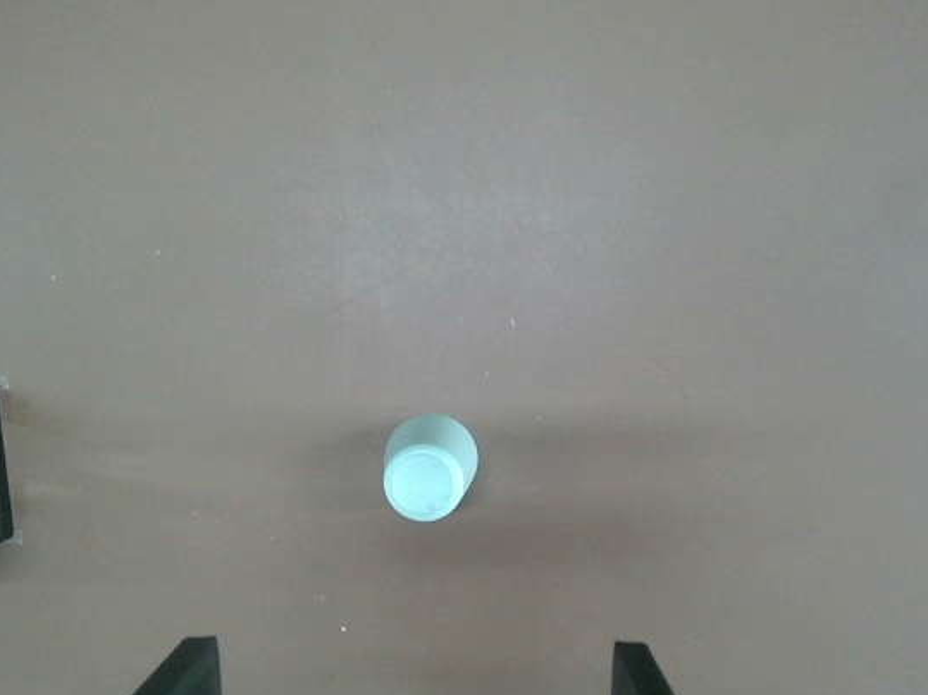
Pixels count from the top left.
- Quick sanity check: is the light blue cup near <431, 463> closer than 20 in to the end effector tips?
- Yes
